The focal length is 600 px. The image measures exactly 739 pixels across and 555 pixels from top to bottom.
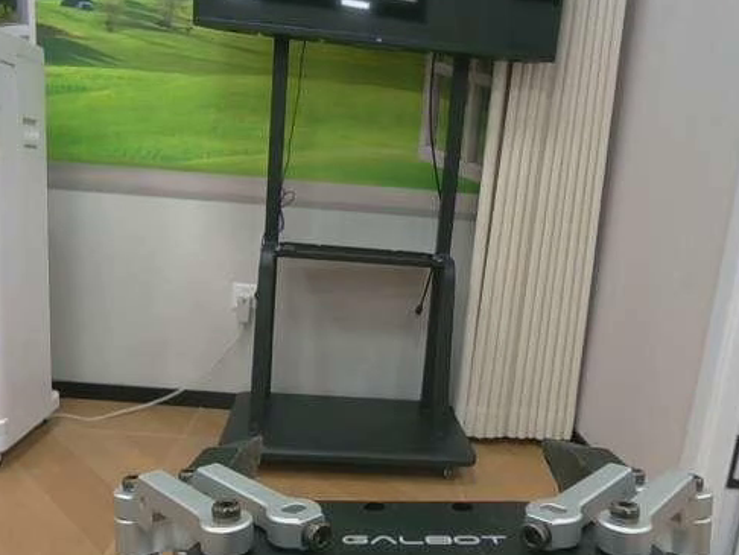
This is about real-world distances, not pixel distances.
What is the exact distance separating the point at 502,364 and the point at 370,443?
502mm

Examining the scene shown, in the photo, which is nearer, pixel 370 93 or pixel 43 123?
pixel 43 123

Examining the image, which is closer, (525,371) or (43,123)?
(43,123)

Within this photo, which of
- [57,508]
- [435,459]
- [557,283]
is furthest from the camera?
[557,283]

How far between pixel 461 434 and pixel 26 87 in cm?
147.9

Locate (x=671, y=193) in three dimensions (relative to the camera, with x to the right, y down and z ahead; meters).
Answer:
(0.751, -0.207, 1.483)

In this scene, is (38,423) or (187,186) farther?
(187,186)

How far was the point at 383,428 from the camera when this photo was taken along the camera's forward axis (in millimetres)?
1740

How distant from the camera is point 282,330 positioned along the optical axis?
1.965 metres

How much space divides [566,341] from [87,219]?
1.548m

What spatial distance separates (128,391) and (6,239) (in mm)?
727

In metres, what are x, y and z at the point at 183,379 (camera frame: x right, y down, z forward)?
(-0.624, 0.343, 1.982)

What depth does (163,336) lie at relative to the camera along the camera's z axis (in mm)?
1957

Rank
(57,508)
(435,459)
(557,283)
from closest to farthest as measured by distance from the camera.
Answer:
(57,508)
(435,459)
(557,283)

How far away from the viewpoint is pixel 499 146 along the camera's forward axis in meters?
1.774

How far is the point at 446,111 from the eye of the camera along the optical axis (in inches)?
73.53

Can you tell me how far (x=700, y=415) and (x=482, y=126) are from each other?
3.437 ft

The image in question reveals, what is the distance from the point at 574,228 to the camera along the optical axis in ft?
5.869

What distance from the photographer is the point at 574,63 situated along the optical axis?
172.2 centimetres

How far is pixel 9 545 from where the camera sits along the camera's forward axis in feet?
3.900

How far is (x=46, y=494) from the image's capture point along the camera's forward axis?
138.9 cm

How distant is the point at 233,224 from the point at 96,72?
0.597m

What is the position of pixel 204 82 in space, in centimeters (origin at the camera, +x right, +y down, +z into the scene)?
(-49.8, -58.6, 183.4)
